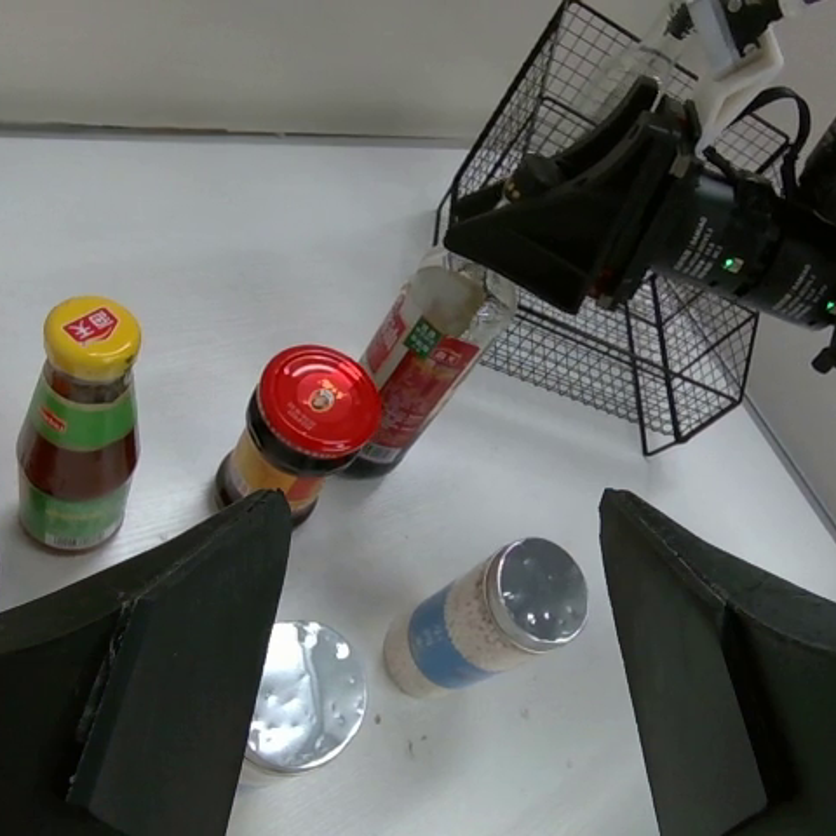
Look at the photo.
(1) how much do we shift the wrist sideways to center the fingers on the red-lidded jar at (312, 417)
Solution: left by 2.9 inches
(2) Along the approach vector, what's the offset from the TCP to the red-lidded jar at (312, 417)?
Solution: approx. 5.5 inches
